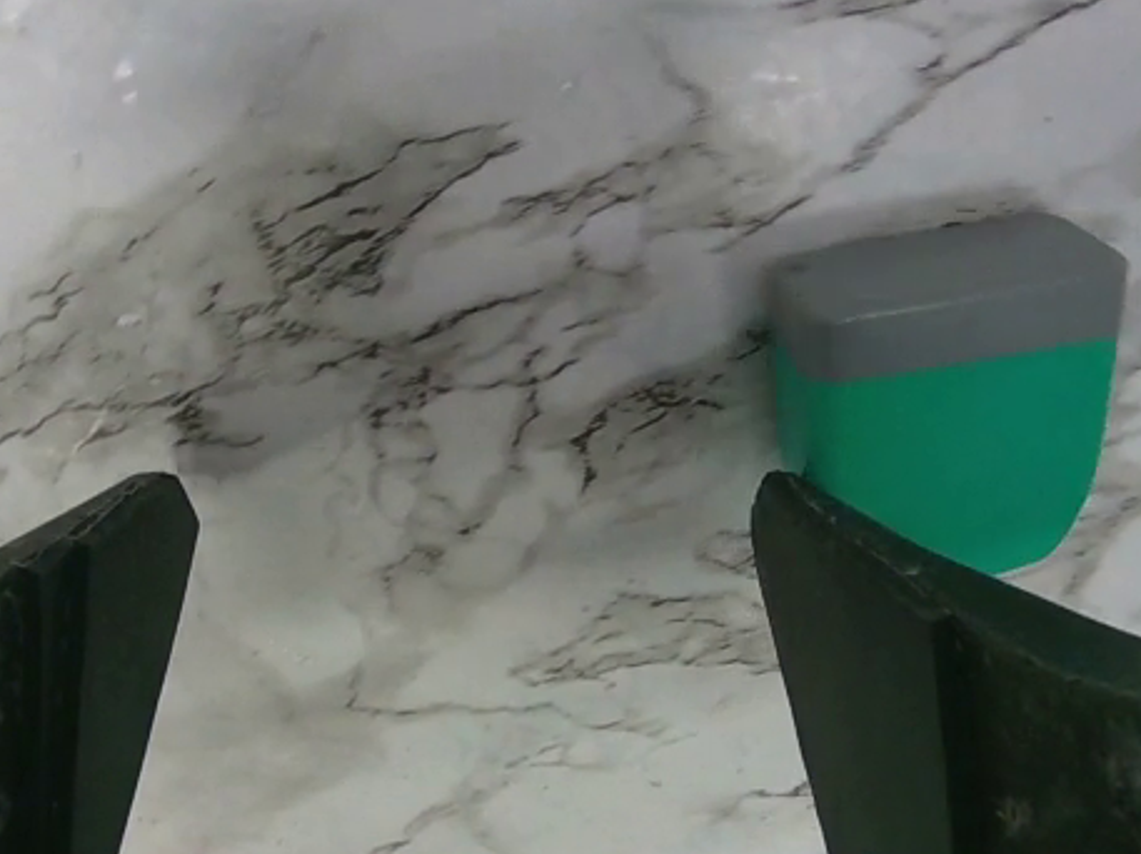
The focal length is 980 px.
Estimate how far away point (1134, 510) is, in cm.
17.0
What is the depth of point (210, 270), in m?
0.143
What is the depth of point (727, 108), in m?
0.135
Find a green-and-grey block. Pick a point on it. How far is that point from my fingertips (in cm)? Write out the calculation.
Where the fingertips would meet: pixel (466, 502), depth ≈ 14.9 cm
Green-and-grey block: pixel (942, 355), depth ≈ 13.2 cm
Forward = object depth − fingertip depth = 13.2 − 14.9 = -1.7 cm
Right of the fingertips ≈ 6.5 cm
Down from the fingertips ≈ -2.2 cm
Distance = √(forward² + right² + down²) = √((-1.7)² + 6.5² + (-2.2)²) = 7.1 cm
